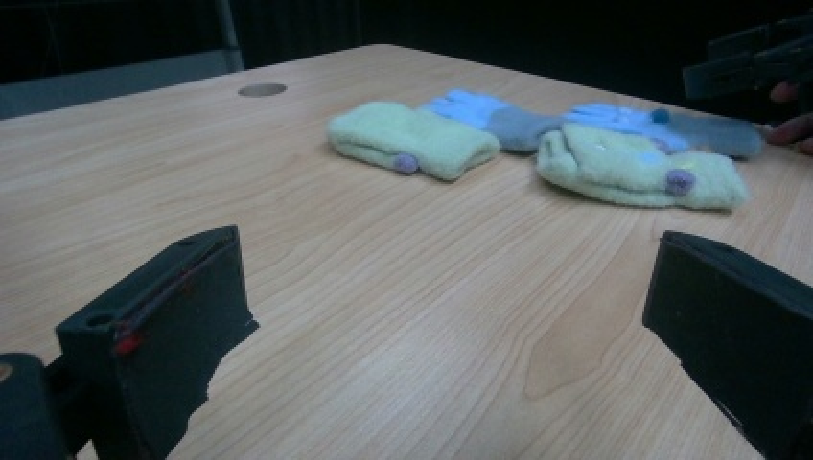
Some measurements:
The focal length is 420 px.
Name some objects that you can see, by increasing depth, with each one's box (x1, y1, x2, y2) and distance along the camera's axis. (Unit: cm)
- light green fuzzy sock: [537, 123, 748, 209]; 24.3 cm
- light green fuzzy sock: [328, 102, 500, 180]; 28.7 cm

